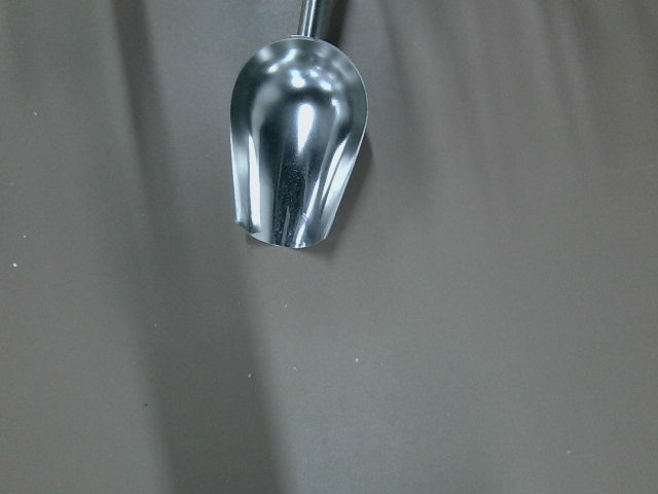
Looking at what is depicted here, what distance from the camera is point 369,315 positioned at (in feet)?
1.204

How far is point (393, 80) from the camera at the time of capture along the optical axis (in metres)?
0.368

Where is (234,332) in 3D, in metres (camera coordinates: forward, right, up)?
(0.367, -0.074, -0.068)

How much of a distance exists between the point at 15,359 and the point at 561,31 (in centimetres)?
49.3

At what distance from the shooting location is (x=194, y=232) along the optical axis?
0.368 meters

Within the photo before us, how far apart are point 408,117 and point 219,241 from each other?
175 mm

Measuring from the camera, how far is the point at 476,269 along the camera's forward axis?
1.204 ft

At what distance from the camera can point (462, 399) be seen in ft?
1.203

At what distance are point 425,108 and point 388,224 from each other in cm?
9.4

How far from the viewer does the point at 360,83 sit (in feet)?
1.081

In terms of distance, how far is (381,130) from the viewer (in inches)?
14.48

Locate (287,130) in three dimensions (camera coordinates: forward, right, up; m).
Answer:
(0.340, -0.031, 0.082)

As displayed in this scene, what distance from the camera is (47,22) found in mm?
368

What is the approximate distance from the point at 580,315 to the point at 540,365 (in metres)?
0.050

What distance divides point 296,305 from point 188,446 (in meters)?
0.137

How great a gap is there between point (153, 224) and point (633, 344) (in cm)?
38.3

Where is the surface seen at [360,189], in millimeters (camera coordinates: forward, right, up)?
(368, 23, 43)

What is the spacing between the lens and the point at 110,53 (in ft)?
1.207
